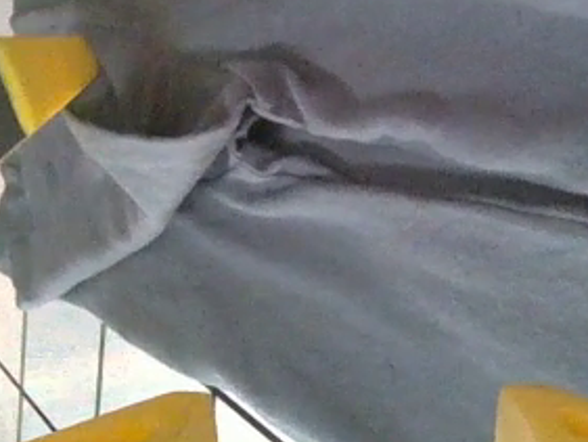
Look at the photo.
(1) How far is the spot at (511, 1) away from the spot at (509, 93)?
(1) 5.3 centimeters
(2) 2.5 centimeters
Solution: (2)
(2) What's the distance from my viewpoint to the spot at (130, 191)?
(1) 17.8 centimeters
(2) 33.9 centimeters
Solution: (2)
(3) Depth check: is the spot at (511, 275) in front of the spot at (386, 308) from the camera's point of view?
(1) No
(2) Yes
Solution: (2)
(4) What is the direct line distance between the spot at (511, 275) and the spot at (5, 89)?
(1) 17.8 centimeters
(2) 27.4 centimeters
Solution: (1)
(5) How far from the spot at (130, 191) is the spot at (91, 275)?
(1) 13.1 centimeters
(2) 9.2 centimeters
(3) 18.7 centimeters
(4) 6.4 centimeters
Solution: (2)
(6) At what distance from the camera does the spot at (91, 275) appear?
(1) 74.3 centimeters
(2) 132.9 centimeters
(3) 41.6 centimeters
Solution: (3)
